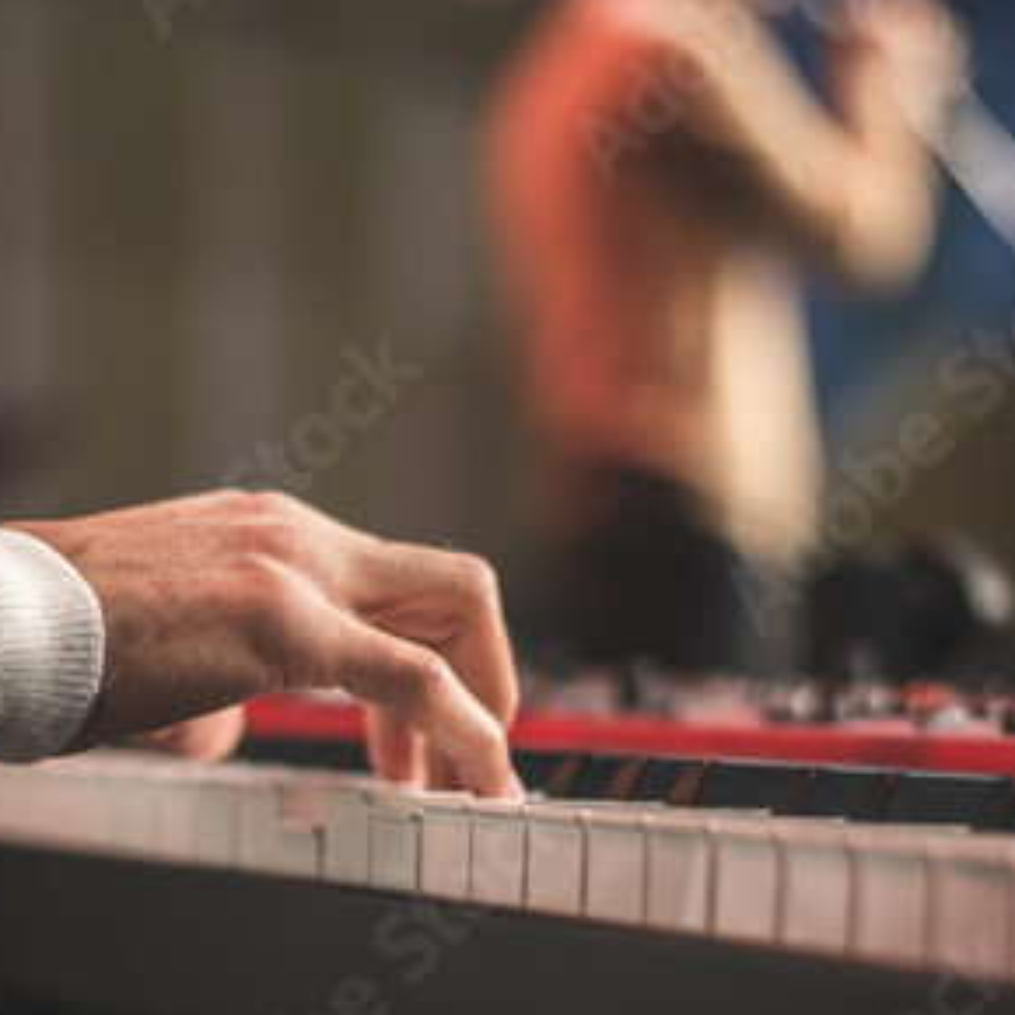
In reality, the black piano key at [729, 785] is 0.5 in wide.
